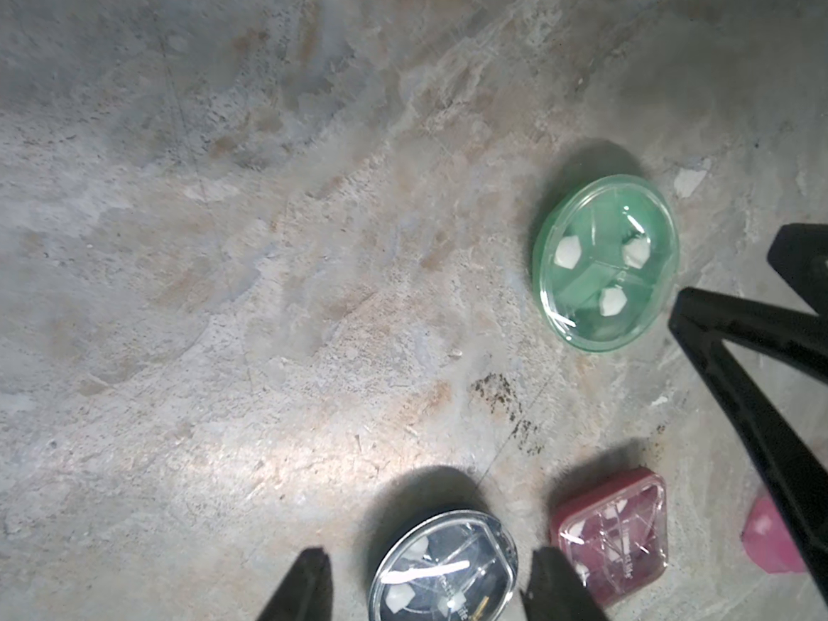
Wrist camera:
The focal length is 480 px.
If the photo were flipped horizontally, which side would the green box located at 603,260 be on, right or left?
a. right b. left
b
Pushing the green box located at 603,260 from its right side in the image, would it travel toward the edge or the middle of the photo?
a. the edge b. the middle
b
To centre the square dark pink box located at 613,533 in the photo, should the square dark pink box located at 613,533 be slid left or right, as seen from the camera?
a. left b. right
a
